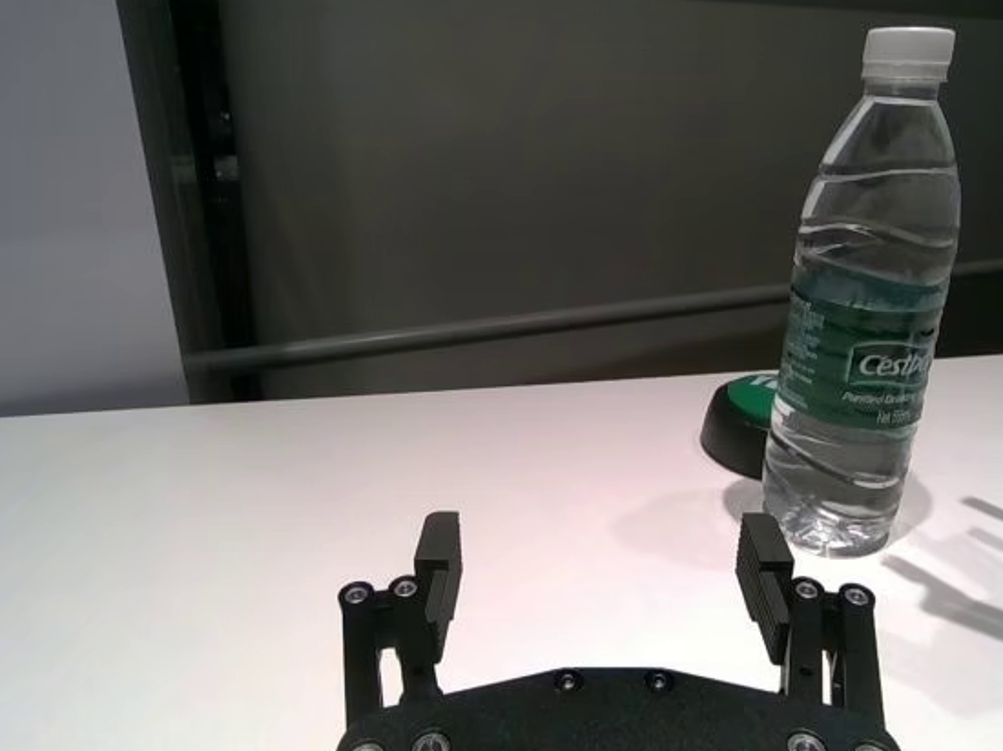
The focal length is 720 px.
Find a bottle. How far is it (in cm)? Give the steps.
Location: (879, 221)
Endpoints: (818, 552), (917, 27)
Apparent size = √((917 − 818)² + (552 − 27)²) = 534 px
Physical size ≈ 21.6 cm
Depth = focal length × physical size ÷ apparent size = 720 × 21.6 ÷ 534 = 29.1 cm
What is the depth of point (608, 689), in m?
0.104
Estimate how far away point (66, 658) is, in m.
0.256
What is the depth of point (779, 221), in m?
1.049
